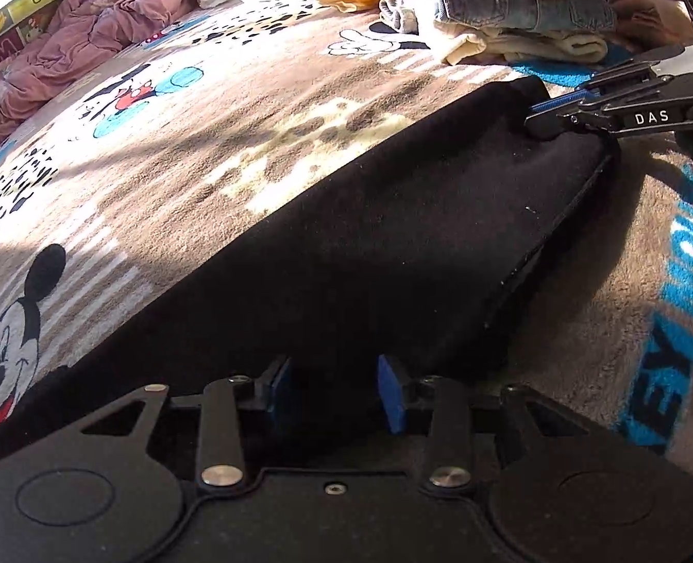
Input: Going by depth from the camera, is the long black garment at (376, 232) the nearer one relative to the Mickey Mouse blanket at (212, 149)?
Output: Yes.
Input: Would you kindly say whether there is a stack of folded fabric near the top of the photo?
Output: Yes, there is.
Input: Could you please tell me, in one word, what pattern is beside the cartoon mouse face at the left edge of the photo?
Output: Stripes
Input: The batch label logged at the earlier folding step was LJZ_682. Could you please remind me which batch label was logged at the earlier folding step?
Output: It was LJZ_682.
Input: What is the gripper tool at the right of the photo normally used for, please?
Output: Grasping and holding objects
